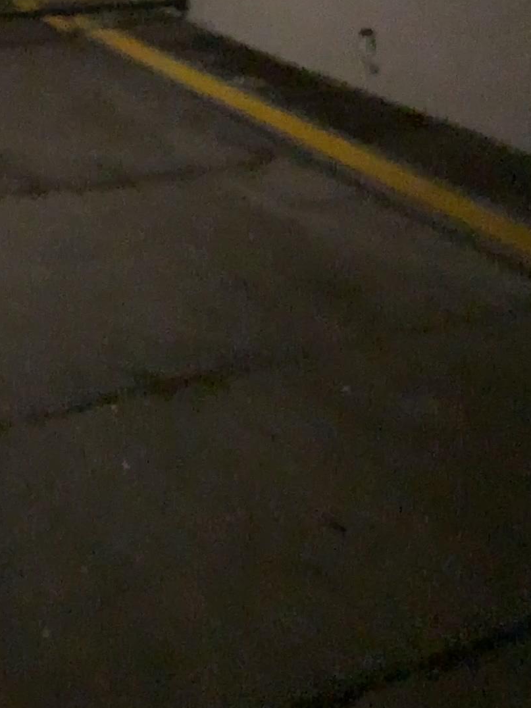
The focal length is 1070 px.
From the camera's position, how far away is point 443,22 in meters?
4.94

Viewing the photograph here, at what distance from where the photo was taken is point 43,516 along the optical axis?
2326 mm

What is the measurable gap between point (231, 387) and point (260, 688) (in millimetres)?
1118

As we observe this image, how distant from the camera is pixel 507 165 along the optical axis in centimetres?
469

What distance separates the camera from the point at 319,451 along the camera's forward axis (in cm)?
261

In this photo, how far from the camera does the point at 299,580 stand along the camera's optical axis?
7.11 ft

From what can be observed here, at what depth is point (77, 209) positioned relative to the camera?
424 cm

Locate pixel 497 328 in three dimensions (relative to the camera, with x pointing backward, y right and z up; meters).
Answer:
(-3.31, 0.70, 0.08)

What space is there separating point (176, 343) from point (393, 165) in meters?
2.02

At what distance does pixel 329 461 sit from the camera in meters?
2.58

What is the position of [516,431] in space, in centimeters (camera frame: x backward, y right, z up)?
(-275, 63, -20)

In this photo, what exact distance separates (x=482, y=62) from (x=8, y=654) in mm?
3697

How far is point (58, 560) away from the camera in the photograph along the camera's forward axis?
219 centimetres

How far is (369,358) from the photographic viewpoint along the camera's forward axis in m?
3.09

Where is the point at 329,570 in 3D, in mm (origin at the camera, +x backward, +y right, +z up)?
(-2204, 129, -440)
